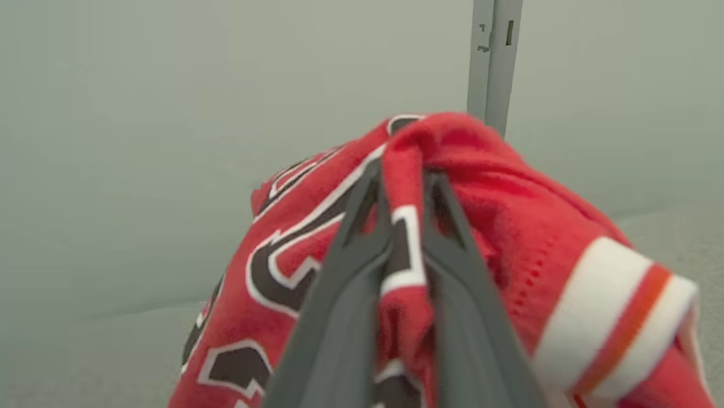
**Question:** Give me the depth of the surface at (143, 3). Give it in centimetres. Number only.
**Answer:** 38

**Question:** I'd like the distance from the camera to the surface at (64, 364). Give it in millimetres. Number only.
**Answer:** 319

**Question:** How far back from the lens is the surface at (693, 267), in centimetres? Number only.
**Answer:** 36

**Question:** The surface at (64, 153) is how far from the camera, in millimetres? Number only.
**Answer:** 420

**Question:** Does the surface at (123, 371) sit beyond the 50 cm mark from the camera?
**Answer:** no

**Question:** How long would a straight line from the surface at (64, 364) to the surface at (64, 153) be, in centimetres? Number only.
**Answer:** 19

